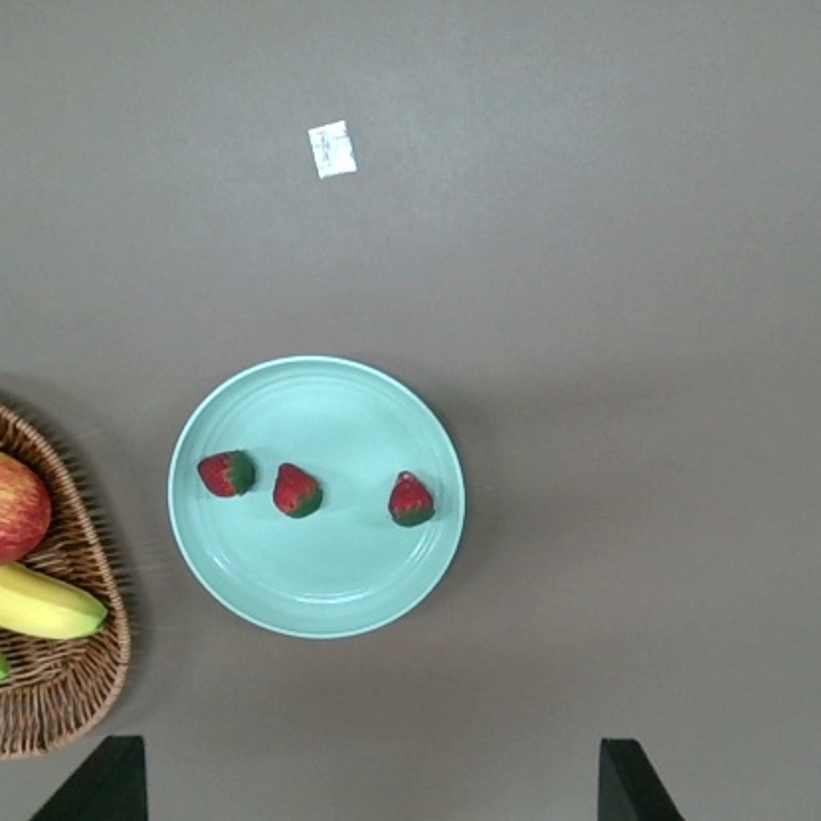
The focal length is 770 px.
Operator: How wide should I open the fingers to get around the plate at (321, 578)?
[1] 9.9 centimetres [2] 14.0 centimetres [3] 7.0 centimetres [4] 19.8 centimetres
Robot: 4
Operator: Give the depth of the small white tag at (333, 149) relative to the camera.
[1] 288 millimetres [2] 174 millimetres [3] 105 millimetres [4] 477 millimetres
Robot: 4
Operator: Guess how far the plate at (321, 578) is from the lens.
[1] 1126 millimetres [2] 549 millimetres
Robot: 2
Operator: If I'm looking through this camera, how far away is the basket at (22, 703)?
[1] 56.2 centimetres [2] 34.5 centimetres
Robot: 1
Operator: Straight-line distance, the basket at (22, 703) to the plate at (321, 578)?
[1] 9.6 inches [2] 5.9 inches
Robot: 1
